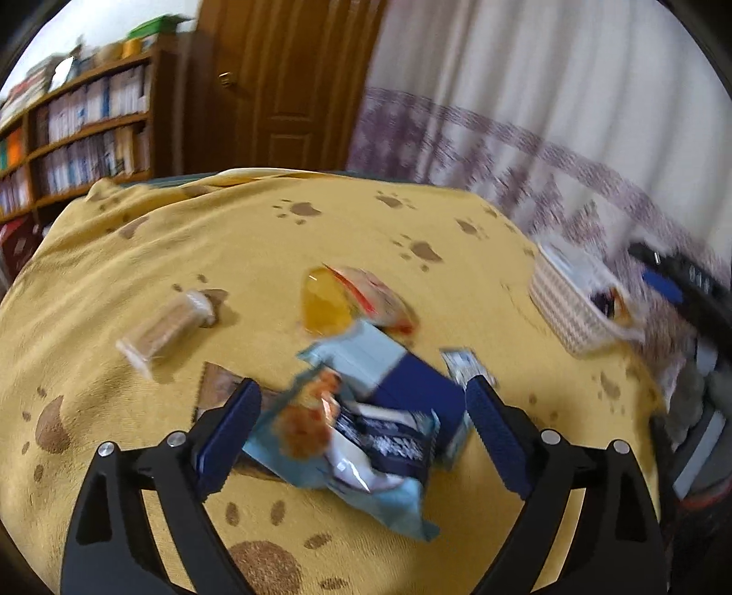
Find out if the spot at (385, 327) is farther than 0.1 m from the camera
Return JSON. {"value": true}
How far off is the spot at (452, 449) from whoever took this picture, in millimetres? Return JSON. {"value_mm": 148}
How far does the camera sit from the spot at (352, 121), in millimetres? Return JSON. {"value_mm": 1117}
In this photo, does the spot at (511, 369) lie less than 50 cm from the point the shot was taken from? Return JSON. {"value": true}
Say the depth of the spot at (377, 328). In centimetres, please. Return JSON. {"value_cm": 20.4}
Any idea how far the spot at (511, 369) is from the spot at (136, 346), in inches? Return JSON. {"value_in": 11.7}
